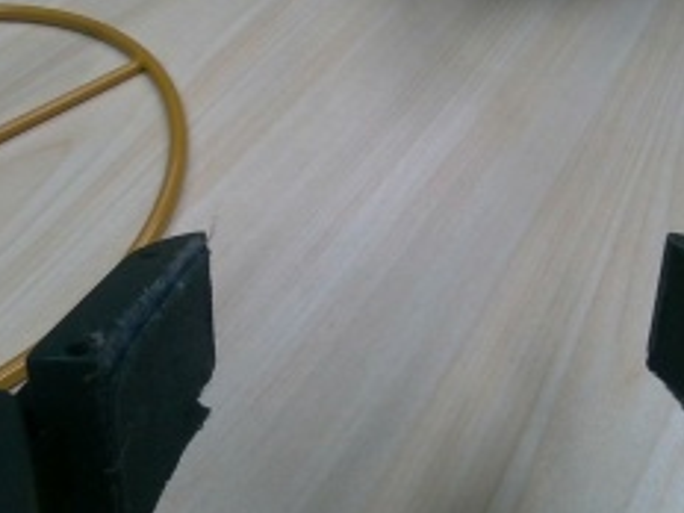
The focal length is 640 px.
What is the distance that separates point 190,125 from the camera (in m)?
0.197

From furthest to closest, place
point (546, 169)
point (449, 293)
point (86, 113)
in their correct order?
1. point (86, 113)
2. point (546, 169)
3. point (449, 293)

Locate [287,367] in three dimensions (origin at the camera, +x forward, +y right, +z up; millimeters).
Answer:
(152, -13, -26)

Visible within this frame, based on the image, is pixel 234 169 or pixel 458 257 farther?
pixel 234 169

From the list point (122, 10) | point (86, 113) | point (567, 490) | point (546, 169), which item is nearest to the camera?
point (567, 490)

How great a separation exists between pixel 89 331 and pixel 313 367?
85 mm

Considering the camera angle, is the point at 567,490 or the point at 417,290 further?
the point at 417,290

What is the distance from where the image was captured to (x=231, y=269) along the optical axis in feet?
0.549

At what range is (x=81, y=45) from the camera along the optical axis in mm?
220

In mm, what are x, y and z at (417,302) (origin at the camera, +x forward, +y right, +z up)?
(159, 19, -11)

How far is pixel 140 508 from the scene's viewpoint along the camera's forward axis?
0.075m

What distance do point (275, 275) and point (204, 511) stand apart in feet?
0.189

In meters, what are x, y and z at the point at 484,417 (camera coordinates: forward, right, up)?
(0.143, 0.032, -0.036)

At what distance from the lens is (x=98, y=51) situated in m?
0.217

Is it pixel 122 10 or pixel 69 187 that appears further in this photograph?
pixel 122 10

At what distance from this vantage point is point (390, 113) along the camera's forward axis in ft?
0.641

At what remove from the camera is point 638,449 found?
137 mm

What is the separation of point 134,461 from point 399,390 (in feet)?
0.272

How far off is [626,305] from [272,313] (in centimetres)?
8.8

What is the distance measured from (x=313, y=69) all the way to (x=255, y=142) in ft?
0.119

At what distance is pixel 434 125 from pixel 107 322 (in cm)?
13.9

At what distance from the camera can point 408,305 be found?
0.522 ft

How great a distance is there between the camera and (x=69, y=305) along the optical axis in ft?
0.534
